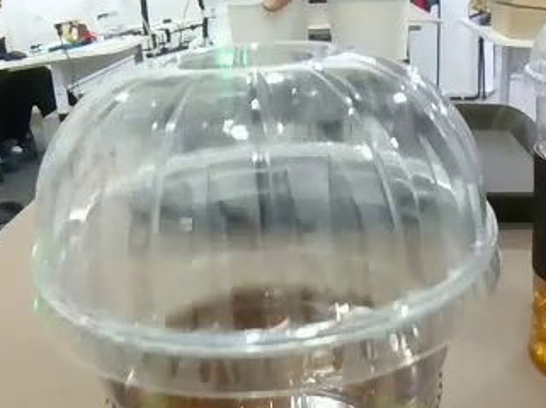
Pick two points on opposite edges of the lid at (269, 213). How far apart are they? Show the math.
Actual span ≈ 7.8 cm
Endpoints: (37, 217), (489, 211)
Apparent span = √((489 − 37)² + (217 − 211)²) = 452 px
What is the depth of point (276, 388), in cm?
8.4
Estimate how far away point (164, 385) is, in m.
0.086
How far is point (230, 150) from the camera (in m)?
0.085
